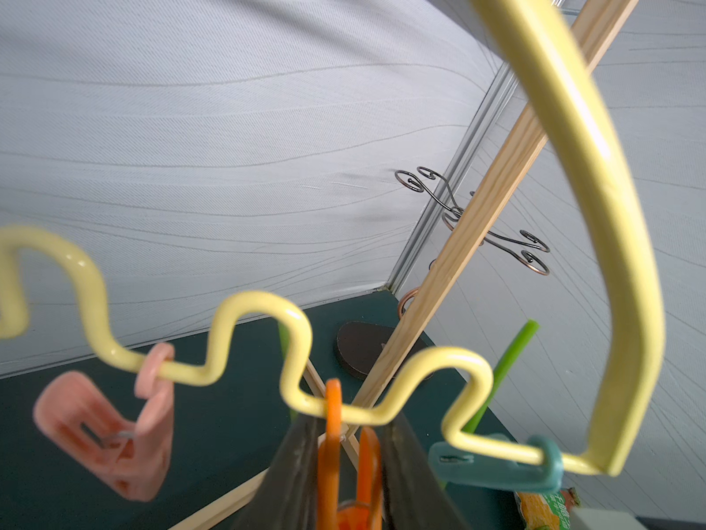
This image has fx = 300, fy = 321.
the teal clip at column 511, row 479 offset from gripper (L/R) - 5.9 cm to the right
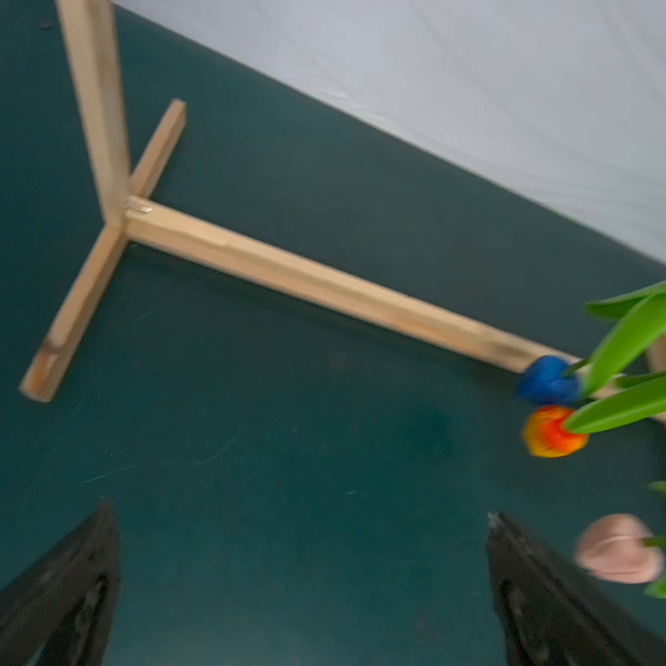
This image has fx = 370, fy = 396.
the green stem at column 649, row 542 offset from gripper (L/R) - 20.8 cm to the right
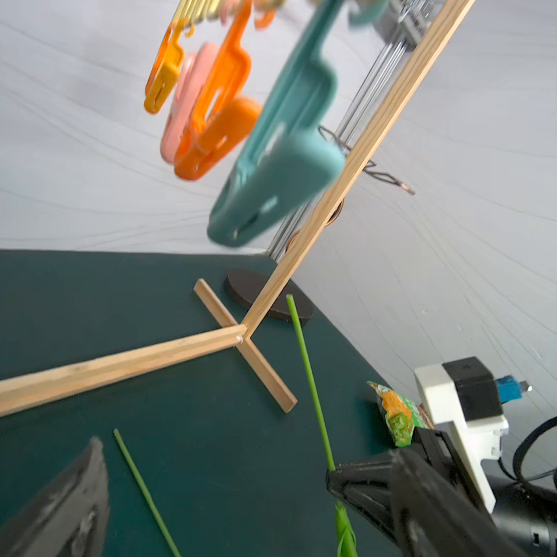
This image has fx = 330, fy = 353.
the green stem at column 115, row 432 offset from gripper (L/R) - 14.5 cm to the left
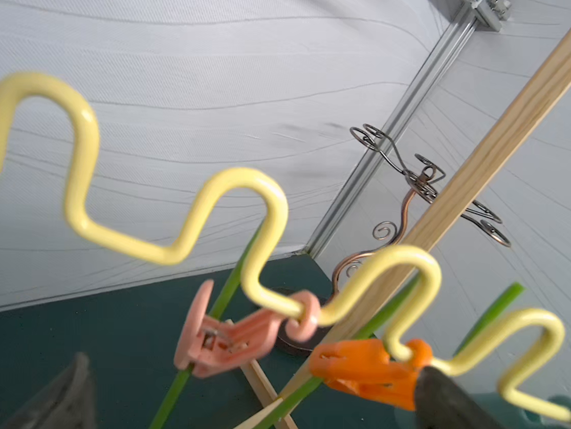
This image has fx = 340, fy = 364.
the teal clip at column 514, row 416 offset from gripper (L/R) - 12.8 cm to the right
